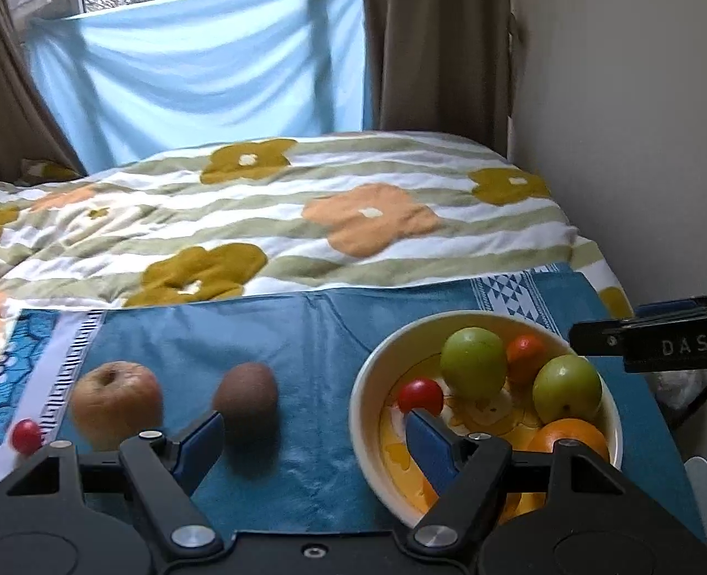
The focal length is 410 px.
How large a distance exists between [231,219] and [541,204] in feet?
2.283

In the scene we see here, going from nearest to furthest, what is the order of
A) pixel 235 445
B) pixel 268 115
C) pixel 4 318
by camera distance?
pixel 235 445 → pixel 4 318 → pixel 268 115

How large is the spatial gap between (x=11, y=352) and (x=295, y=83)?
1354mm

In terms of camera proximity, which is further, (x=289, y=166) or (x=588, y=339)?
(x=289, y=166)

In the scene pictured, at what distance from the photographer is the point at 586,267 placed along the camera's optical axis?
0.689m

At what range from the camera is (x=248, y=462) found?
0.260 metres

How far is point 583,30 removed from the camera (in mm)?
806

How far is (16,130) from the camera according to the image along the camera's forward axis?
114.5 centimetres

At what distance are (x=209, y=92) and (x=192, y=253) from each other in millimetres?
893

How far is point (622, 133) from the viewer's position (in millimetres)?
794

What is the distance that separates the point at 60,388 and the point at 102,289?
49.9cm

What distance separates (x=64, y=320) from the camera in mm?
371

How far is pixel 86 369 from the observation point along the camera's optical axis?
1.051 ft

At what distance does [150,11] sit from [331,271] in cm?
123.3

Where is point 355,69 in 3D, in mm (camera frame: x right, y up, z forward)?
(23, 824, 1399)

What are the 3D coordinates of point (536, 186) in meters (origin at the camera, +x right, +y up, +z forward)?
(0.469, 0.264, 0.956)

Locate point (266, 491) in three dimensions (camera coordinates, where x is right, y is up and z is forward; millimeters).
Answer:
(-56, -134, 242)

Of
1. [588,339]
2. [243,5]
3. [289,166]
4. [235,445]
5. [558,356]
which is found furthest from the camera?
[243,5]

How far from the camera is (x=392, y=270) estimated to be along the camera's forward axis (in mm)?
745

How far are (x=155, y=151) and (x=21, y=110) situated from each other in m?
0.619

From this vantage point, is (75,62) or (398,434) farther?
(75,62)

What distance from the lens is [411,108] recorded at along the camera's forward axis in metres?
1.343

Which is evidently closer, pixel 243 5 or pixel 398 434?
pixel 398 434
